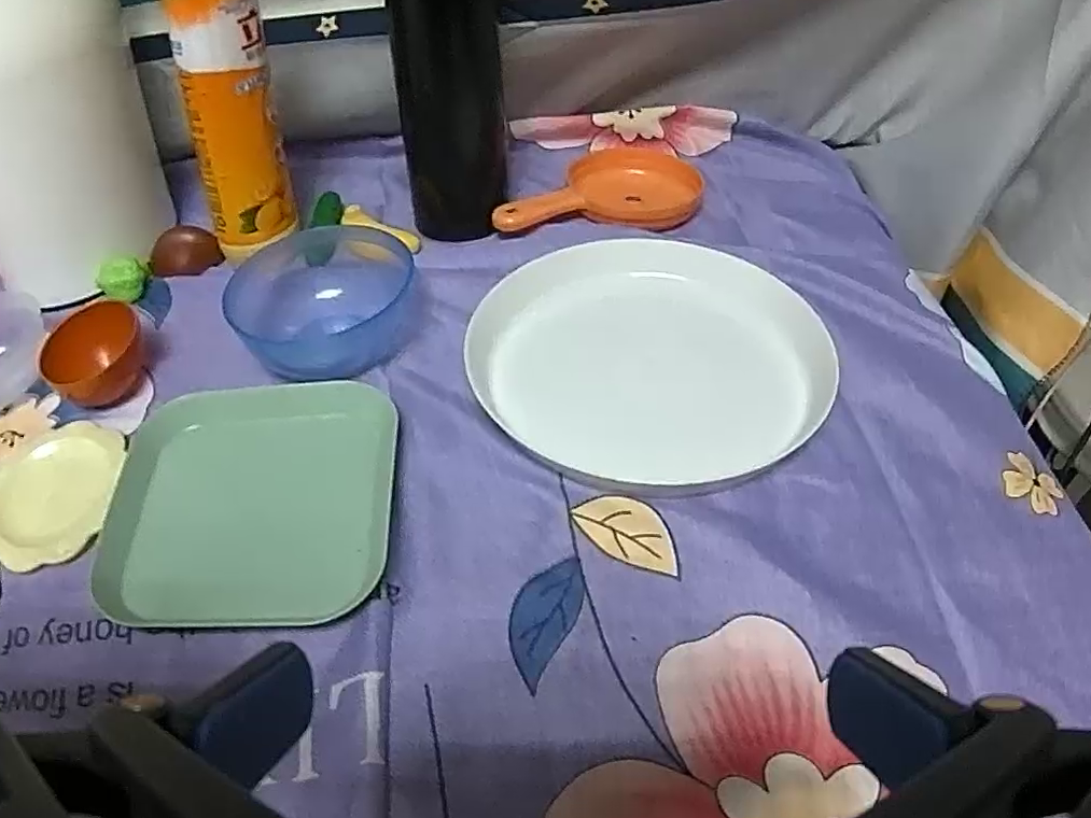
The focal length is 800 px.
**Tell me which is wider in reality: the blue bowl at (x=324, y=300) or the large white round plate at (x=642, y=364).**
large white round plate

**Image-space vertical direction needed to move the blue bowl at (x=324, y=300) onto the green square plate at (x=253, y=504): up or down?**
down

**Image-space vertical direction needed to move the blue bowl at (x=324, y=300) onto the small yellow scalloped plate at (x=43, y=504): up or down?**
down

